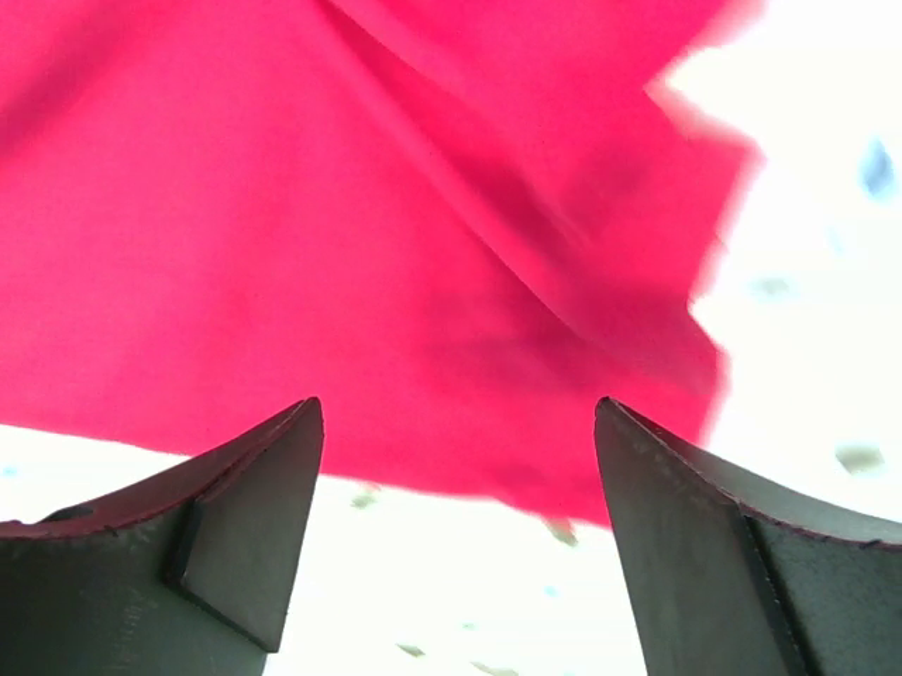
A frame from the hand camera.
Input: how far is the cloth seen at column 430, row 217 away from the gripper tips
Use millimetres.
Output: From the end effector fingertips to the cloth seen at column 430, row 217 it is 72 mm.
